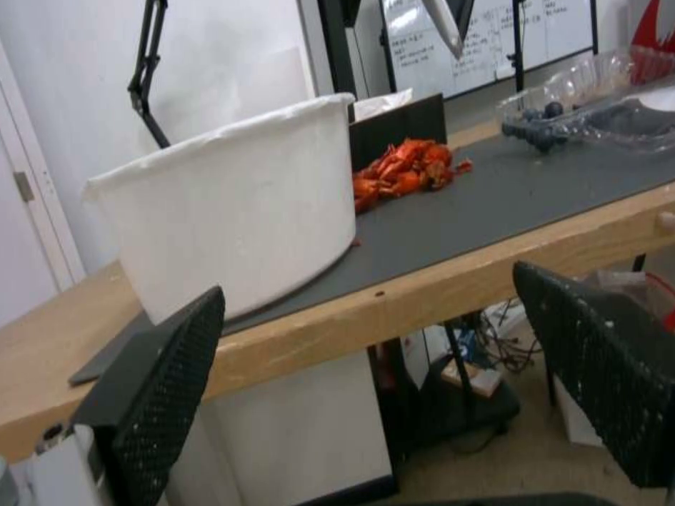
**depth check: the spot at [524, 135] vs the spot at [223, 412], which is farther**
the spot at [223, 412]

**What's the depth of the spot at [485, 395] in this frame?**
about 1147mm

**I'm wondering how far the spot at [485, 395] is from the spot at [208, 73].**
about 1090mm

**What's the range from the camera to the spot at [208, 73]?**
about 798mm

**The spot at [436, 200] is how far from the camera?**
about 346mm

